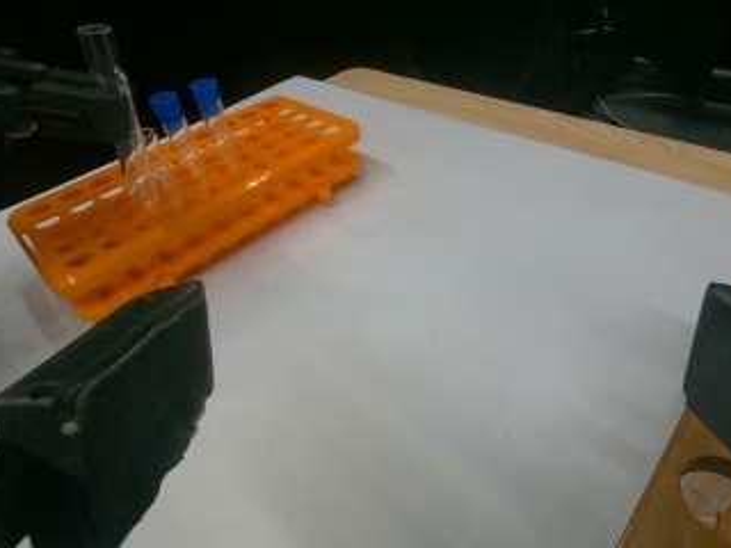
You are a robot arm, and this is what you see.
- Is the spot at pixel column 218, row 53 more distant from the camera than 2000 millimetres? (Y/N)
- N
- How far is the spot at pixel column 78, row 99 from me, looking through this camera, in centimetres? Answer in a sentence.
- Measured from the camera, the spot at pixel column 78, row 99 is 24.3 centimetres away.
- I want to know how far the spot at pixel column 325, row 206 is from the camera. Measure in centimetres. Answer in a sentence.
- The spot at pixel column 325, row 206 lies at roughly 40.5 centimetres from the camera.
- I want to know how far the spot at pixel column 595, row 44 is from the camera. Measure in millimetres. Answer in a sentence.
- The range from the camera to the spot at pixel column 595, row 44 is 1618 millimetres.
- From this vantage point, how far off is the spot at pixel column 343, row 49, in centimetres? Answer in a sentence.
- The distance from the camera to the spot at pixel column 343, row 49 is 146.0 centimetres.
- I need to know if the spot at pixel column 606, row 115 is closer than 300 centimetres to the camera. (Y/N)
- Y
